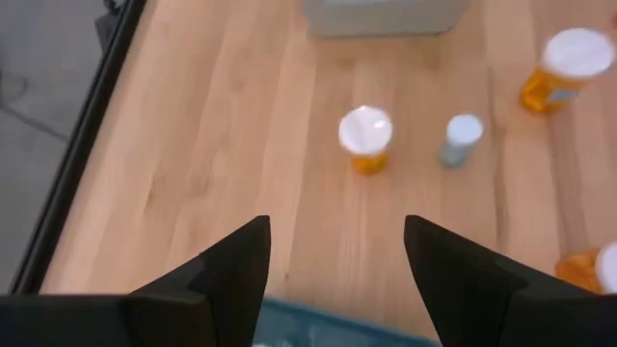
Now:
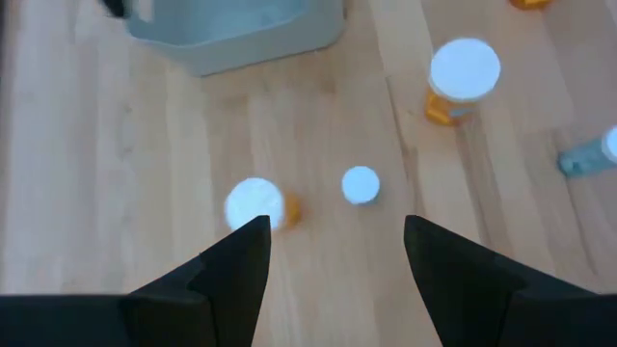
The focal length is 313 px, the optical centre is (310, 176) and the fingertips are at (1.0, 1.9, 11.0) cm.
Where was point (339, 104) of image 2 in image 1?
[440, 80]
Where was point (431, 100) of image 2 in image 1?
[532, 85]
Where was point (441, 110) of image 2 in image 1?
[537, 95]
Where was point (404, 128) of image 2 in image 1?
[496, 109]
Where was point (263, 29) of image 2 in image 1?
[391, 2]
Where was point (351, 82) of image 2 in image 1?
[454, 65]
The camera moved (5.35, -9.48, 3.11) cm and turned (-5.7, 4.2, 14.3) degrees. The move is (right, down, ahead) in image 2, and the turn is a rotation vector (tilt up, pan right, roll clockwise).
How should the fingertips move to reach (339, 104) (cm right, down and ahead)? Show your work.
In image 1: (440, 80)
Lens distortion: small
Corrected for the turn = (440, 80) rotated by (5.7, -4.2, -14.3) degrees = (387, 21)
Disparity in y = 21 - 104 = -83 px
Pixels from centre = 21 - 176 = -155 px
Depth = (focal length × move down - pixels from centre × move ahead) / disparity = (313 × (-9.48) - (-155) × 3.11) / (-83) = (-2967.24 - (-482.05)) / (-83) = -2485.19 / (-83) = 29.9 cm
Right of the camera = (x - centre x) × depth / focal length = (339 - 310) × 29.9 / 313 = 2.8 cm
Down from the camera = (y - centre y) × depth / focal length = (104 - 176) × 29.9 / 313 = -6.9 cm
Offset = (right, down, depth) - fingertips = (2.8, -6.9, 29.9) - (1.0, 1.9, 11.0) = (1.8, -8.8, 18.9) cm
Between the fingers? no
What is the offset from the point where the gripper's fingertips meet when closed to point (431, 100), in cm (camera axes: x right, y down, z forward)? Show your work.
In image 1: (532, 85)
Lens distortion: small
Corrected for the turn = (532, 85) rotated by (5.7, -4.2, -14.3) degrees = (475, 6)
Disparity in y = 6 - 100 = -94 px
Pixels from centre = 6 - 176 = -170 px
Depth = (focal length × move down - pixels from centre × move ahead) / disparity = (313 × (-9.48) - (-170) × 3.11) / (-94) = (-2967.24 - (-528.7)) / (-94) = -2438.54 / (-94) = 25.9 cm
Right of the camera = (x - centre x) × depth / focal length = (431 - 310) × 25.9 / 313 = 10.0 cm
Down from the camera = (y - centre y) × depth / focal length = (100 - 176) × 25.9 / 313 = -6.3 cm
Offset = (right, down, depth) - fingertips = (10.0, -6.3, 25.9) - (1.0, 1.9, 11.0) = (9.0, -8.2, 14.9) cm
Between the fingers? no
